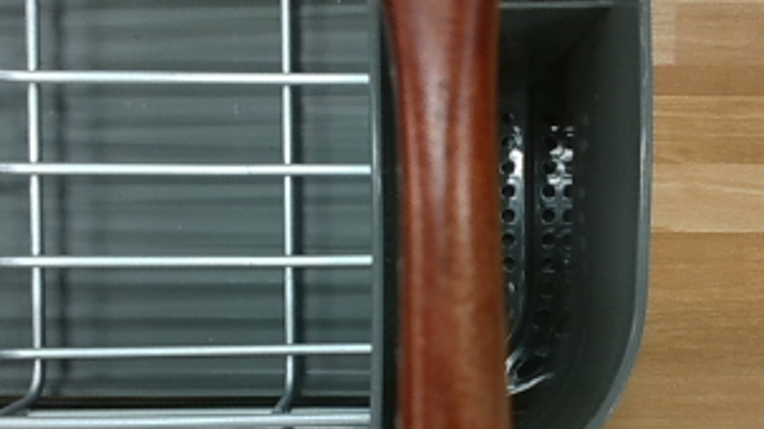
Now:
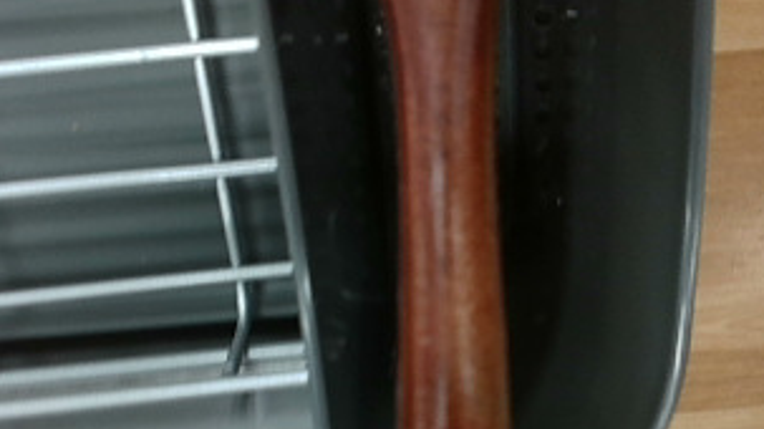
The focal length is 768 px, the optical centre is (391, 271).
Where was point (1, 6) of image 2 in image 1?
[146, 131]
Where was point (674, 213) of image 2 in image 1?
[630, 204]
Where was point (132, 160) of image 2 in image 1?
[219, 256]
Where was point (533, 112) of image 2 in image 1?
[540, 232]
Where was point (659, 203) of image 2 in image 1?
[622, 207]
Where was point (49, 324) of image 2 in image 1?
[120, 388]
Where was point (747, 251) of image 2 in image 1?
[728, 405]
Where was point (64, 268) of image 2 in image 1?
[143, 342]
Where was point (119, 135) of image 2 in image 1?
[213, 235]
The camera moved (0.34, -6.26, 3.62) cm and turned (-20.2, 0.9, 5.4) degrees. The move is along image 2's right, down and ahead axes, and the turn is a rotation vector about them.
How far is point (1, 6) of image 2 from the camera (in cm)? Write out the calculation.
In image 1: (146, 131)
Lens distortion: small
With the camera's turn undone = (146, 131) rotated by (20.2, -0.9, -5.4) degrees = (70, -153)
Parallax in y = -153 - 6 = -159 px
Pixels from centre = -153 - 271 = -424 px
Depth = (focal length * move down - pixels from centre * move ahead) / parallax = (768 * (-6.26) - (-424) * 3.62) / (-159) = (-4807.68 - (-1534.88)) / (-159) = -3272.8 / (-159) = 20.6 cm
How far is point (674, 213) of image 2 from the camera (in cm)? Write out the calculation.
In image 1: (630, 204)
Lens distortion: small
With the camera's turn undone = (630, 204) rotated by (20.2, -0.9, -5.4) degrees = (620, -114)
Parallax in y = -114 - 213 = -327 px
Pixels from centre = -114 - 271 = -385 px
Depth = (focal length * move down - pixels from centre * move ahead) / parallax = (768 * (-6.26) - (-385) * 3.62) / (-327) = (-4807.68 - (-1393.7)) / (-327) = -3413.98 / (-327) = 10.4 cm
